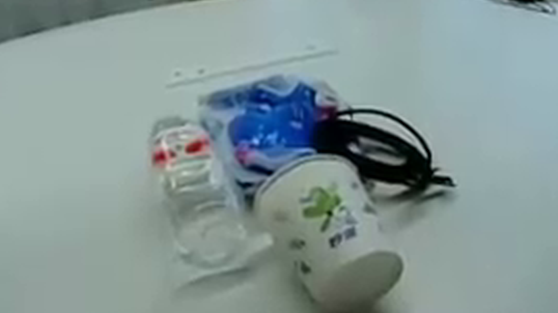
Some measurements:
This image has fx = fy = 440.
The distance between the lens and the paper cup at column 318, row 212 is 25 centimeters.
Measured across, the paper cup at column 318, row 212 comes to 6 centimeters.
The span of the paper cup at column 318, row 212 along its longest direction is 10 centimeters.
